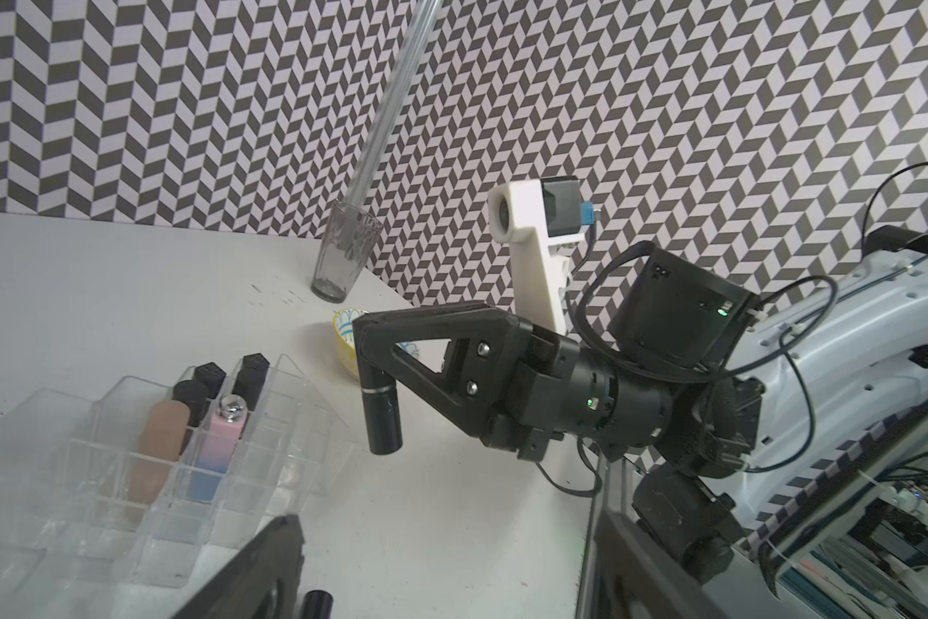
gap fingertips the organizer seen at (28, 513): 283 millimeters.
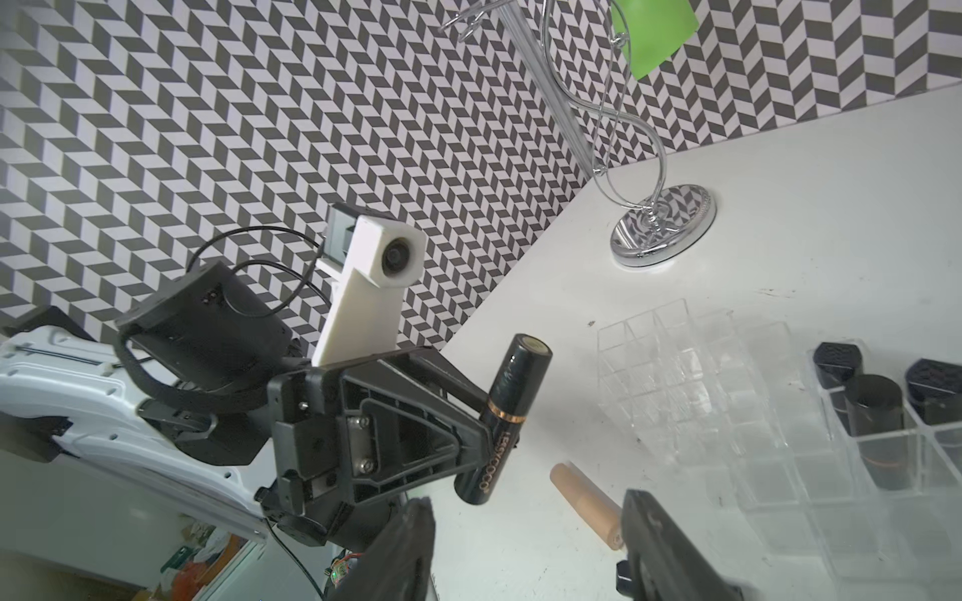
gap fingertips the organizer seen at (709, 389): 258 millimeters.
